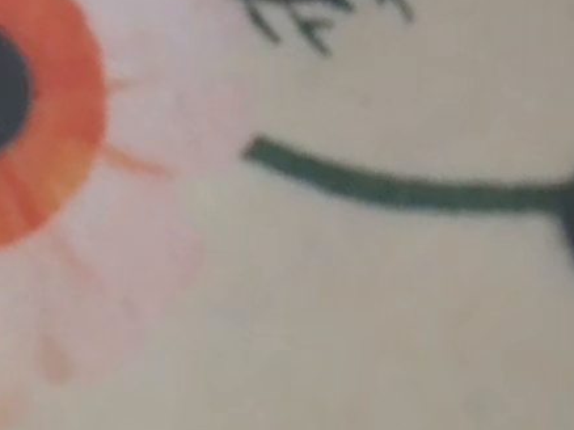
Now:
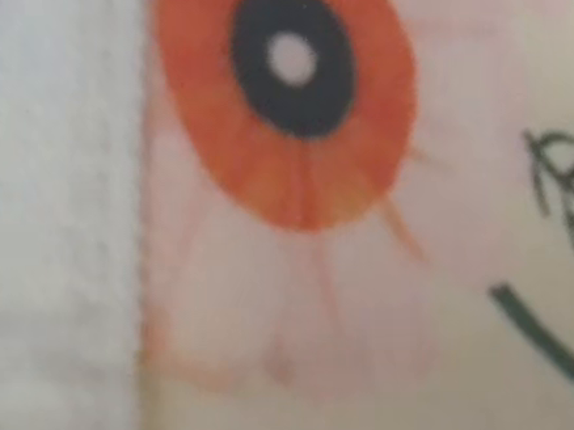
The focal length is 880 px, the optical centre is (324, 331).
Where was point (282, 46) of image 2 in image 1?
moved
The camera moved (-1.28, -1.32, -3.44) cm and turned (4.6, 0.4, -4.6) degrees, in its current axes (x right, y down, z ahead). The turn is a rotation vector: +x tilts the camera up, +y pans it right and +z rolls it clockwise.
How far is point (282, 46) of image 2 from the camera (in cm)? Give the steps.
In image 1: it moved, so can't triangulate
Estimated depth ≈ 8.0 cm
